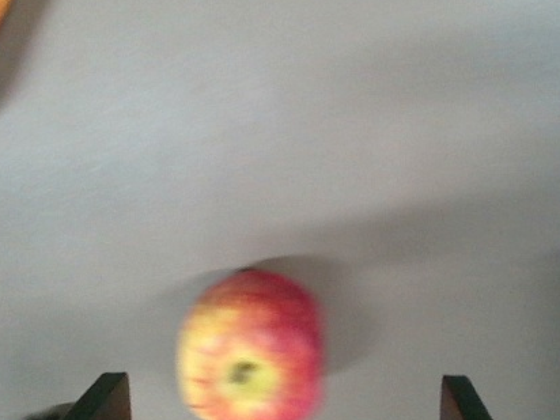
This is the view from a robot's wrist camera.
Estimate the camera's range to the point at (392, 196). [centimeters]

About 27.0 centimeters.

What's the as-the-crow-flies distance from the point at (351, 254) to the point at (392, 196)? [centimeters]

They're about 3.8 centimeters apart.

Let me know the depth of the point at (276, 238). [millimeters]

Somewhere near 280 millimeters.

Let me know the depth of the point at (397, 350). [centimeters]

The camera is 28.7 centimeters from the point at (397, 350).

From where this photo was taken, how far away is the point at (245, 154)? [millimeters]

That's 272 millimeters.

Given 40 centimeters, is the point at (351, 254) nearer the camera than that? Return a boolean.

True

